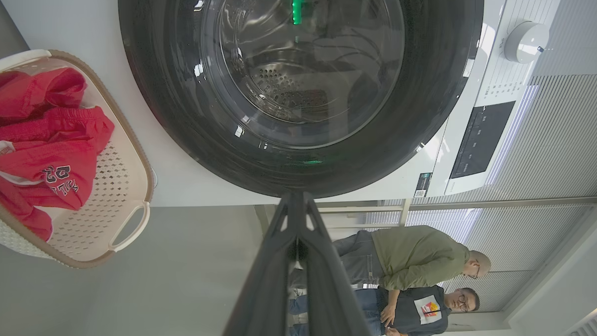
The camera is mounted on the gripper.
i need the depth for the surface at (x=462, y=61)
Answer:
Around 30.1 cm
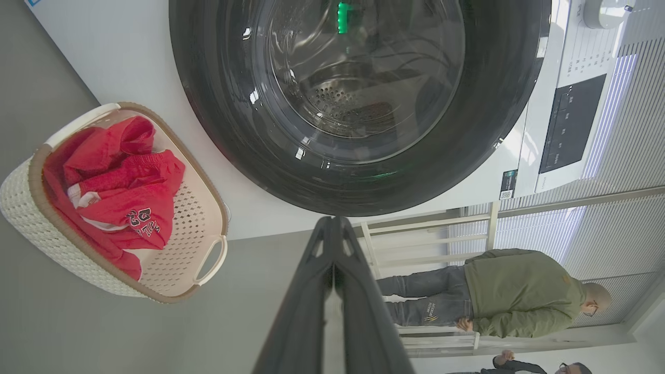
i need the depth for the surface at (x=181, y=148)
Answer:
Around 41.9 cm
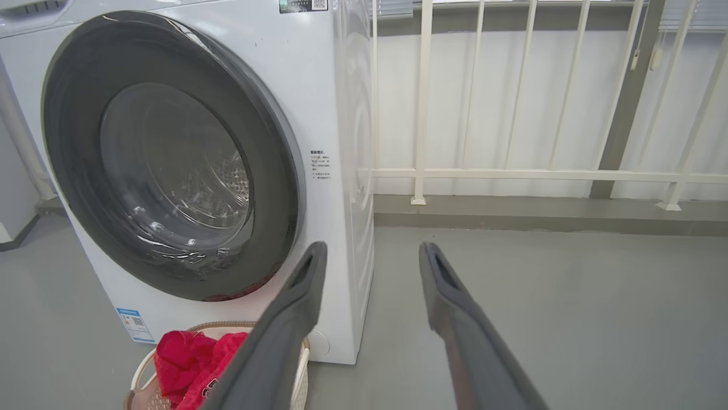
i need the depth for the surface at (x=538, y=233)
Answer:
Around 112.8 cm
